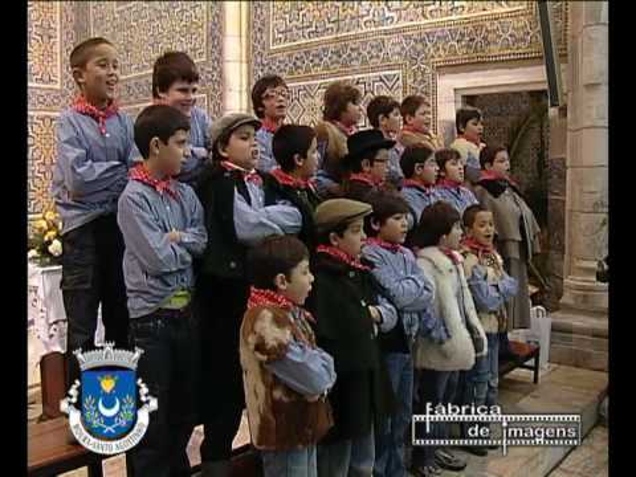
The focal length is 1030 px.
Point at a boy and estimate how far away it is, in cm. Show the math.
Position in the image: (92, 199)
Edges: (78, 376), (94, 40)
Size in pixels = √((94 - 78)² + (376 - 40)²) = 336 px
Actual size ≈ 121.4 cm
Distance = focal length × actual size / size in pixels = 1030 × 121.4 / 336 = 372.1 cm
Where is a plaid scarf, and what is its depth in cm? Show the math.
Position in the image: (274, 301)
Edges: (249, 293), (313, 317)
Size in pixels = √((313 - 249)² + (317 - 293)²) = 68 px
Actual size ≈ 22.8 cm
Distance = focal length × actual size / size in pixels = 1030 × 22.8 / 68 = 345.4 cm
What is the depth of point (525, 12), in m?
5.59
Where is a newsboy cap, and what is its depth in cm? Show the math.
Position in the image: (339, 212)
Edges: (314, 219), (370, 206)
Size in pixels = √((370 - 314)² + (219 - 206)²) = 57 px
Actual size ≈ 20.6 cm
Distance = focal length × actual size / size in pixels = 1030 × 20.6 / 57 = 372.2 cm
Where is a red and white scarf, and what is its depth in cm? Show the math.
Position in the image: (153, 182)
Edges: (131, 168), (178, 195)
Size in pixels = √((178 - 131)² + (195 - 168)²) = 54 px
Actual size ≈ 18.5 cm
Distance = focal length × actual size / size in pixels = 1030 × 18.5 / 54 = 352.9 cm
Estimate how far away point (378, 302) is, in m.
3.86
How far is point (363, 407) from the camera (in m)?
3.70
